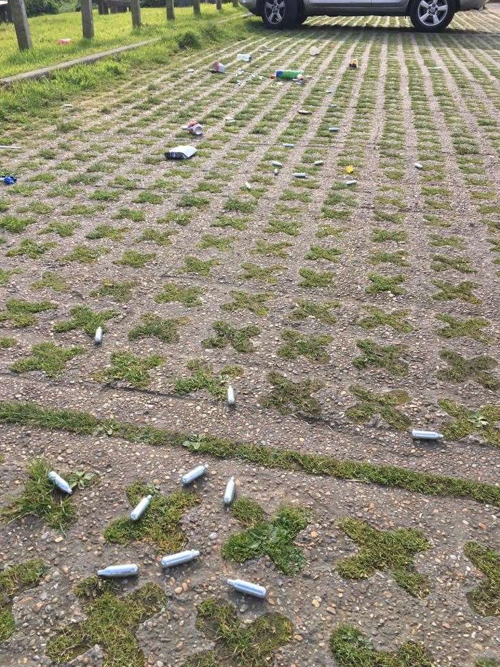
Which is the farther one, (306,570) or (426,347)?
(426,347)

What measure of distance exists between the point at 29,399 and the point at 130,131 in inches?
206

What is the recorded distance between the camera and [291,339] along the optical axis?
3.63 metres

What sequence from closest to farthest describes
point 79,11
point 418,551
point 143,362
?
1. point 418,551
2. point 143,362
3. point 79,11

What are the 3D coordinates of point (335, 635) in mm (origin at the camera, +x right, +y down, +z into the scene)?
(308, 1085, 2101)

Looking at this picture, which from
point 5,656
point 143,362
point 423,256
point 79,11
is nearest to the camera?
point 5,656

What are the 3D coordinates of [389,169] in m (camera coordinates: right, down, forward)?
(1.51, -1.77, 6.29)

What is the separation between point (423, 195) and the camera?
570 cm

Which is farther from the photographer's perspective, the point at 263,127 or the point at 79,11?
the point at 79,11

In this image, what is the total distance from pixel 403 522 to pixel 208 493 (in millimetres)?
866

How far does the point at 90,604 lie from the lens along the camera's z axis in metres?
2.18

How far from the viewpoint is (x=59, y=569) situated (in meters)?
2.31

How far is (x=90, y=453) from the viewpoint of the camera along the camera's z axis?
283 cm

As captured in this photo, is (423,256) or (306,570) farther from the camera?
(423,256)

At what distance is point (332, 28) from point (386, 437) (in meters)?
15.9

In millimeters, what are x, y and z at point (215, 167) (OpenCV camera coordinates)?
(-377, -1822, 6367)

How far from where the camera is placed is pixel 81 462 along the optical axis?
278cm

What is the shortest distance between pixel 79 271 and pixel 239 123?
4.42 meters

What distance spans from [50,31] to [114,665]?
16.5 metres

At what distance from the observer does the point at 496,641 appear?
210 centimetres

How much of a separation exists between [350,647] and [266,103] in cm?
821

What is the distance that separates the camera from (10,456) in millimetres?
2793

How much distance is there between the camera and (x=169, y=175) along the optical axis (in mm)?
6123
